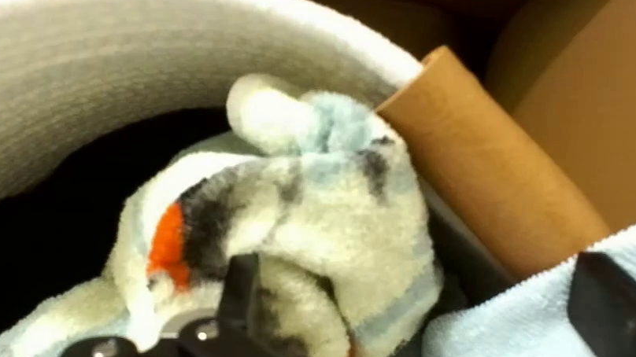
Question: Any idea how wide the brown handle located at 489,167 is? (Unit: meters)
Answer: 0.03 meters

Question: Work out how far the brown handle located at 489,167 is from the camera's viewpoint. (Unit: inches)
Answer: 6 inches

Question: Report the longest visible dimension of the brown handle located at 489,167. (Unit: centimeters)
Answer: 6 centimeters

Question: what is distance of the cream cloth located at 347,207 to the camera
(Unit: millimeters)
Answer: 153 millimeters

